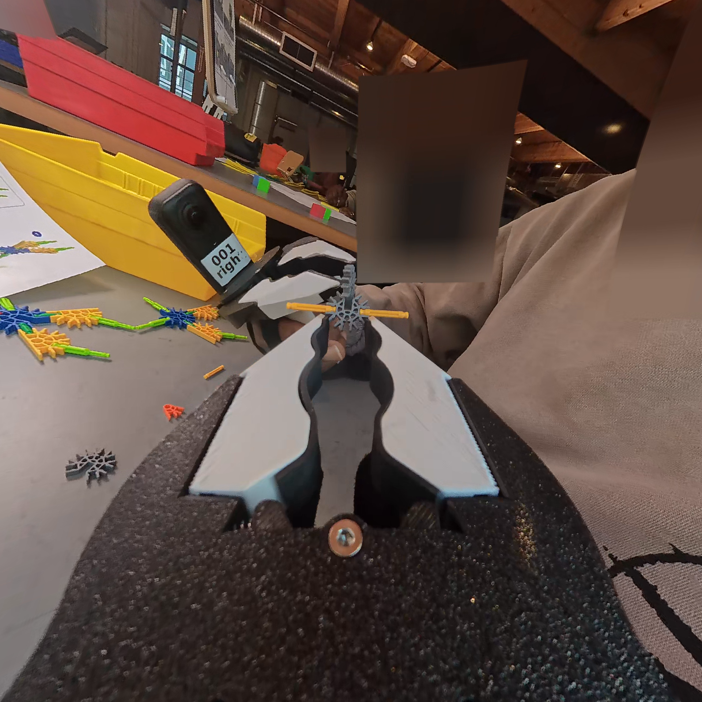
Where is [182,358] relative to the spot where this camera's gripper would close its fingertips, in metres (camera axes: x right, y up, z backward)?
(-0.167, -0.022, -0.139)

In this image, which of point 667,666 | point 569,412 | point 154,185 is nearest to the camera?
point 667,666

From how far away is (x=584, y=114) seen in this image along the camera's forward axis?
3334 mm

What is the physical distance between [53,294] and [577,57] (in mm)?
4728

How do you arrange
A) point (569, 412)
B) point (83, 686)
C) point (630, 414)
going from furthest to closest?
point (569, 412), point (630, 414), point (83, 686)

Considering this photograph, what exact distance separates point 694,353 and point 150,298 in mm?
484

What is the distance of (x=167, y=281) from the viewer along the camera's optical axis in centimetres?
38.3

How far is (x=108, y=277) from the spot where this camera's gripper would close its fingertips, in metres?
0.36

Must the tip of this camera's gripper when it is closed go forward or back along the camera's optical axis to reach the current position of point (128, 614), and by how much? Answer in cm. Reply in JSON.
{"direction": "back", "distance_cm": 10.9}

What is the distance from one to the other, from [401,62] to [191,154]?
589.4cm

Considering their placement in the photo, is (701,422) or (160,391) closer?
(701,422)

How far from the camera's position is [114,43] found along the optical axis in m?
3.68

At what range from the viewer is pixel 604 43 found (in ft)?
9.66

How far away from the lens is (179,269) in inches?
14.68

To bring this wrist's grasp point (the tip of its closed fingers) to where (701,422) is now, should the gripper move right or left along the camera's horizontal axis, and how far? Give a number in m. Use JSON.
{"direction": "right", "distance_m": 0.187}

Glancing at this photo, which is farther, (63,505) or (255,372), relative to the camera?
(63,505)

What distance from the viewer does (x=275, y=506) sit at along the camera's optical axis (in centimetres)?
6.0

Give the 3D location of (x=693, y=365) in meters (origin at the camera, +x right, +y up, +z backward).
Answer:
(0.196, -0.008, -0.168)

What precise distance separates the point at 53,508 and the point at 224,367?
0.523 feet

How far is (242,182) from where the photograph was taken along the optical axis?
717 mm

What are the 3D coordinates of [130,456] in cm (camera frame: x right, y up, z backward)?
(-14.5, -7.0, -19.4)

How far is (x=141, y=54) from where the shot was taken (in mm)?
4021

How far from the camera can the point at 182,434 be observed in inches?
2.99

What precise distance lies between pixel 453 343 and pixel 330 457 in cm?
25.3

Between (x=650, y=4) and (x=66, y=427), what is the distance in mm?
4439

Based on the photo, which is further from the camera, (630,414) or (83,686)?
(630,414)

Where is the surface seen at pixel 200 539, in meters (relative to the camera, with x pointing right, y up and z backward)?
(-0.028, -0.035, -0.055)
